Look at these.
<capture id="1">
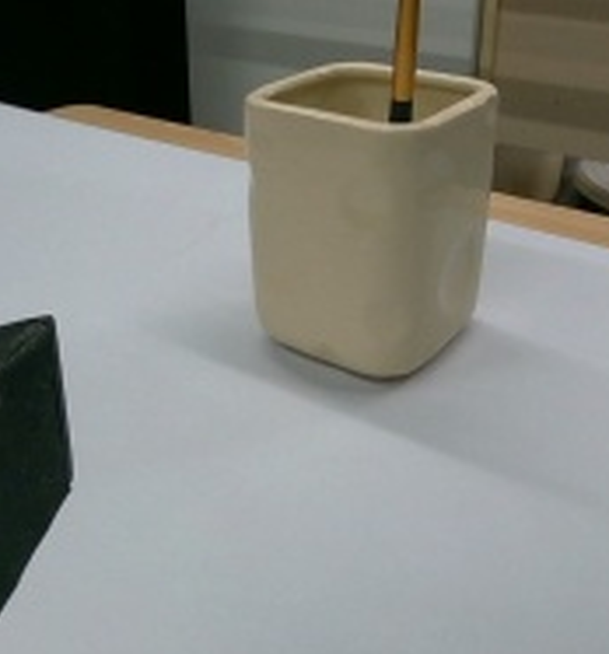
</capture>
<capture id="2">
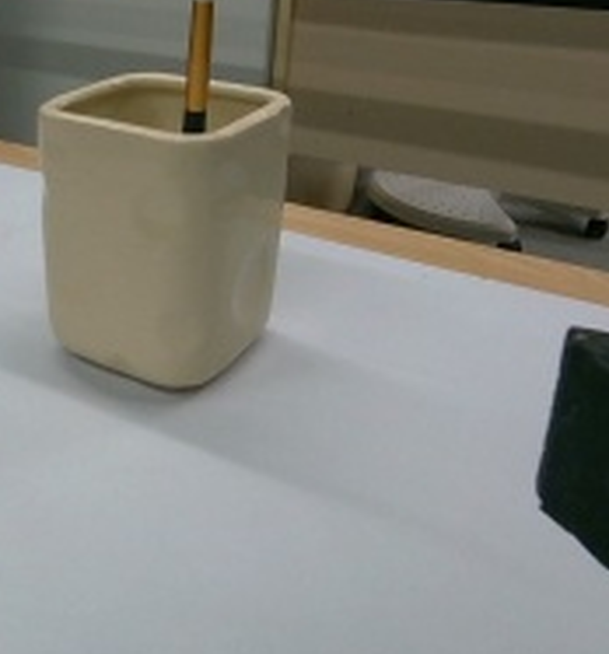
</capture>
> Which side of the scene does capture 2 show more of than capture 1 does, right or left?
right
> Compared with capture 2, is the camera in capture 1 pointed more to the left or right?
left
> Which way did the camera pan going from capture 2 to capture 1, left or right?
left
